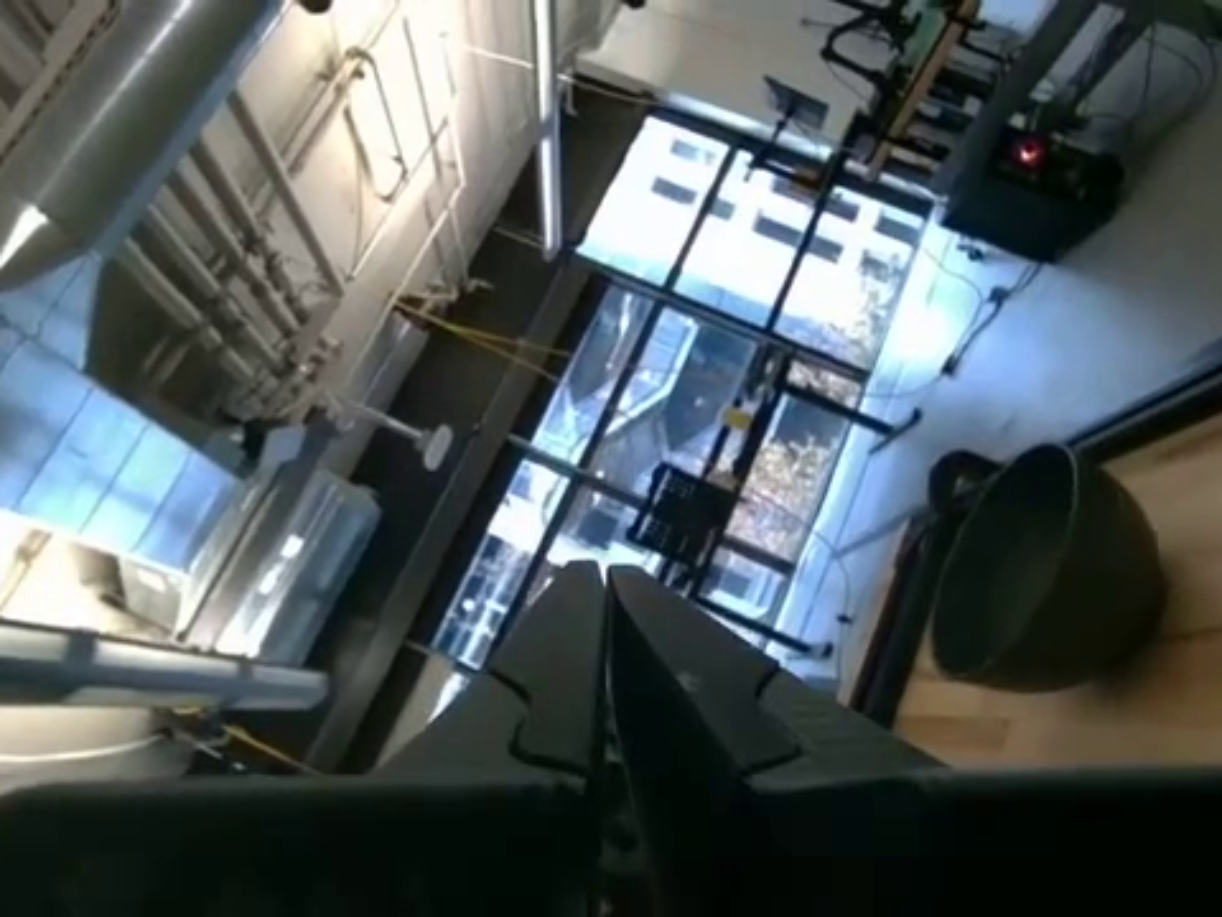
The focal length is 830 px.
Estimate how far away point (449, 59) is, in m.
4.252
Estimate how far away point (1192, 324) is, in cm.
219.4
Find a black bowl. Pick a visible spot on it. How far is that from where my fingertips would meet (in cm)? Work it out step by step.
Where the fingertips would meet: at (622, 595), depth: about 10.9 cm
Black bowl: at (1047, 602), depth: about 40.7 cm
Ahead = object depth - fingertip depth = 40.7 - 10.9 = 29.8 cm
Right of the fingertips: about 23.9 cm
Down from the fingertips: about 5.5 cm
Total distance = sqrt(ahead^2 + right^2 + down^2) = sqrt(29.8^2 + 23.9^2 + 5.5^2) = 38.6 cm
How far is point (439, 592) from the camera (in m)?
4.618
